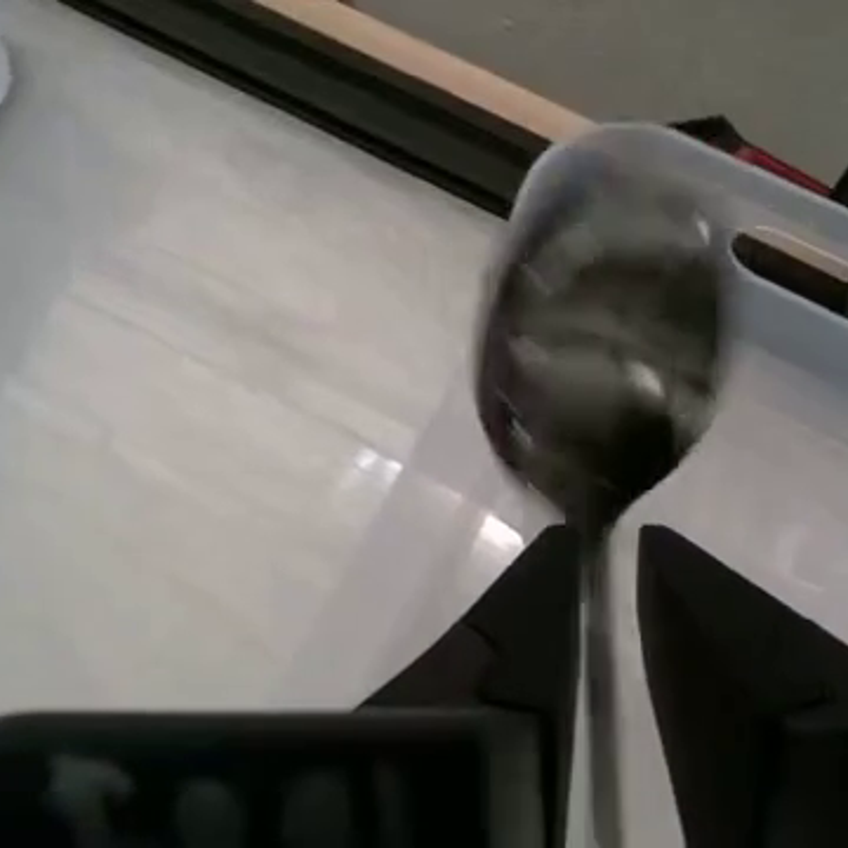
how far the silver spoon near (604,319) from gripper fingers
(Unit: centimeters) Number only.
3.8
